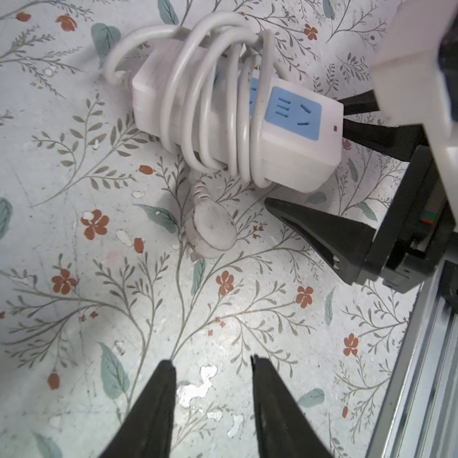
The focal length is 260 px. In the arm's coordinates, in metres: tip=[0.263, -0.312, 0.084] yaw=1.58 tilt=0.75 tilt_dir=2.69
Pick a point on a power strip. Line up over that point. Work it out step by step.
Power strip: pixel (303, 118)
Where the gripper would land: (175, 331)
Offset right in the picture ≈ 0.061 m
Offset up in the picture ≈ 0.120 m
Picture right, in the arm's axes = (cos(yaw), sin(yaw)) = (cos(1.58), sin(1.58)) = (-0.009, 1.000)
Picture up, in the arm's axes = (-sin(yaw), cos(yaw)) = (-1.000, -0.009)
Move = offset right × picture right + offset up × picture up = 0.061 × (-0.009, 1.000) + 0.120 × (-1.000, -0.009) = (-0.121, 0.060) m
New position = tip + move = (0.263, -0.312) + (-0.121, 0.060) = (0.142, -0.252) m
Distance to move = √((-0.121)² + 0.060²) = 0.135 m
Already lined up (within 0.02 m)? 0.135 ≥ 0.02, so no
